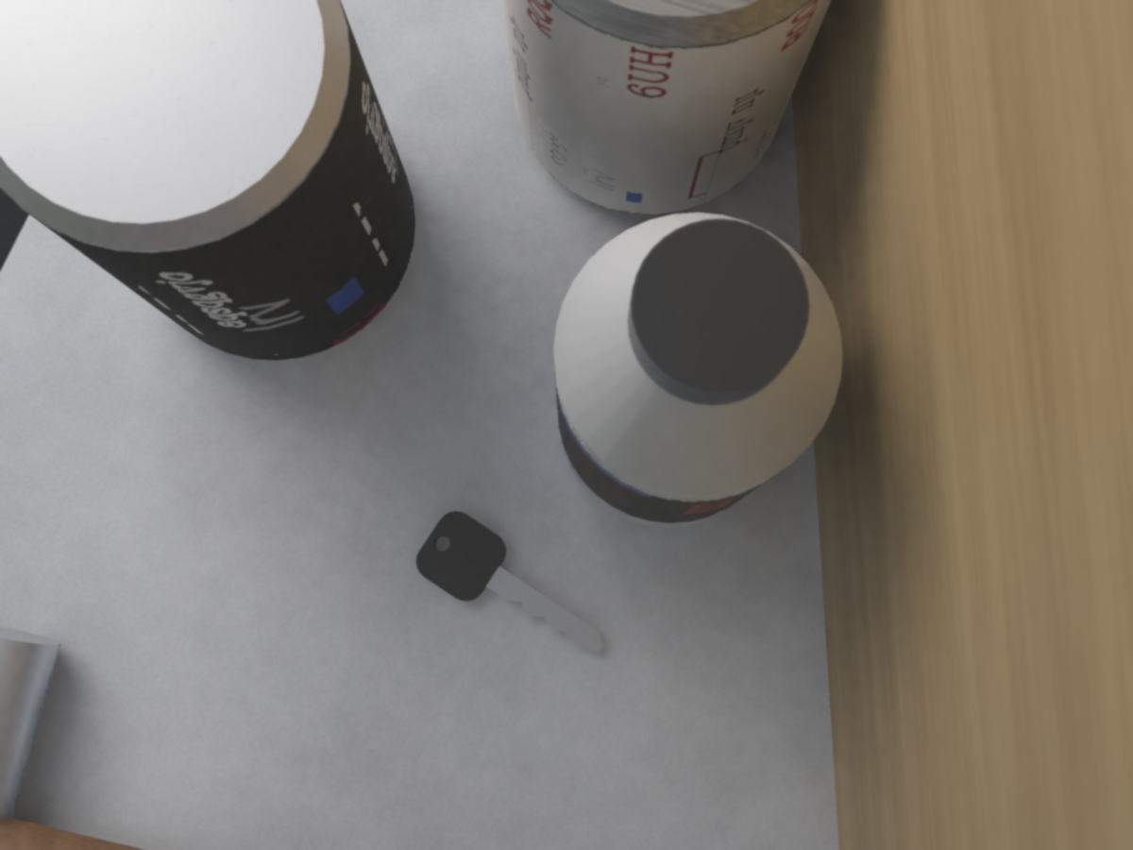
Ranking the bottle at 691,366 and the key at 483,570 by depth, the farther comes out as the key.
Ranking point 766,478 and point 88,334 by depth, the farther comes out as point 88,334.
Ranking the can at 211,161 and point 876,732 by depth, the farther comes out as point 876,732.
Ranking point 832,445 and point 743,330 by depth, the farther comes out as point 832,445.
